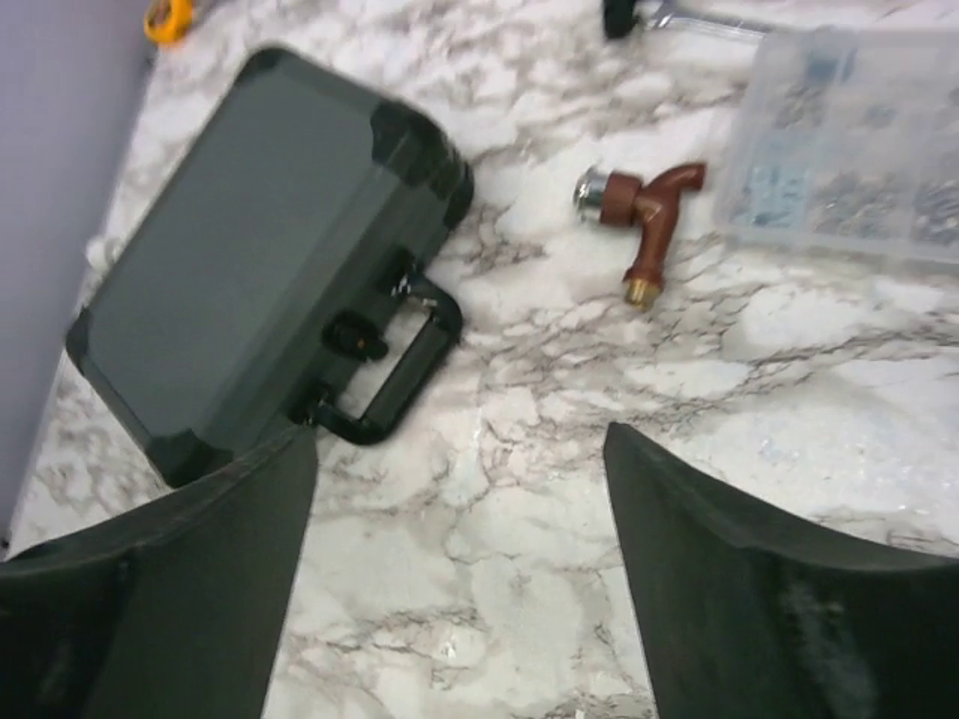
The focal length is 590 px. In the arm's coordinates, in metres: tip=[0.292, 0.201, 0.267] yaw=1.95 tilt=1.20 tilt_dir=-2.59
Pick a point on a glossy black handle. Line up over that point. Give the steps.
Glossy black handle: at (438, 336)
Going straight down, the gripper lands at: (637, 499)
Error right in the picture ~ -0.133 m
Error up in the picture ~ 0.123 m
Picture right, in the arm's axes = (cos(yaw), sin(yaw)) = (cos(1.95), sin(1.95)) = (-0.370, 0.929)
Picture up, in the arm's axes = (-sin(yaw), cos(yaw)) = (-0.929, -0.370)
Move = error right * picture right + error up * picture up = -0.133 * (-0.370, 0.929) + 0.123 * (-0.929, -0.370) = (-0.065, -0.169) m
New position = tip + move = (0.292, 0.201) + (-0.065, -0.169) = (0.227, 0.032) m
Distance to move = sqrt((-0.065)**2 + (-0.169)**2) = 0.181 m
Lined up before moving (within 0.02 m)? 0.181 >= 0.02, so no
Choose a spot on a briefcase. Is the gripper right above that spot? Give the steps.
Briefcase: at (267, 270)
Going straight down, the gripper lands at: (637, 499)
Error right in the picture ~ -0.226 m
Error up in the picture ~ 0.160 m
Picture right, in the arm's axes = (cos(yaw), sin(yaw)) = (cos(1.95), sin(1.95)) = (-0.370, 0.929)
Picture up, in the arm's axes = (-sin(yaw), cos(yaw)) = (-0.929, -0.370)
Move = error right * picture right + error up * picture up = -0.226 * (-0.370, 0.929) + 0.160 * (-0.929, -0.370) = (-0.065, -0.269) m
New position = tip + move = (0.292, 0.201) + (-0.065, -0.269) = (0.227, -0.068) m
Distance to move = sqrt((-0.065)**2 + (-0.269)**2) = 0.277 m
Lined up (within 0.02 m)? 0.277 >= 0.02, so no
